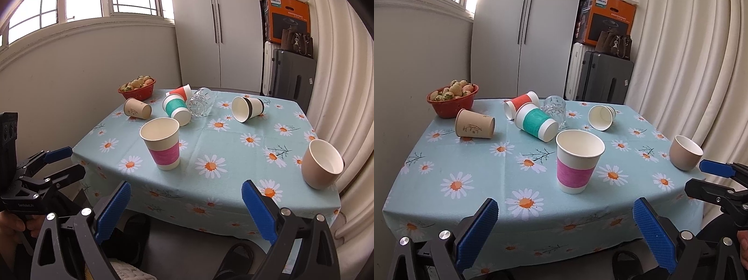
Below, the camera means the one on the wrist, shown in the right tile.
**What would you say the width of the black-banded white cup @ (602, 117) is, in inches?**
Approx. 3.1 in

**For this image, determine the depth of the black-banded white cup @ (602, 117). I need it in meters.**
Approx. 0.482 m

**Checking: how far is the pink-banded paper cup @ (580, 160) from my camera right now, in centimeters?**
Approx. 23.2 cm

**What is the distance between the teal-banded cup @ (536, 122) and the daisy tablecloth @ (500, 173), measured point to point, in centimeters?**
Approx. 14.1 cm

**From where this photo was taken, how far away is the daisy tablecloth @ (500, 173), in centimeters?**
Approx. 29.8 cm

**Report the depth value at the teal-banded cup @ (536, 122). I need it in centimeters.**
Approx. 37.3 cm

